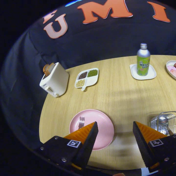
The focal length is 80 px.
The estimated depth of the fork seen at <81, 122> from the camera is 0.34 meters.
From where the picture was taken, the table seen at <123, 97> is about 0.33 meters away.
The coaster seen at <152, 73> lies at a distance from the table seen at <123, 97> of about 0.24 meters.
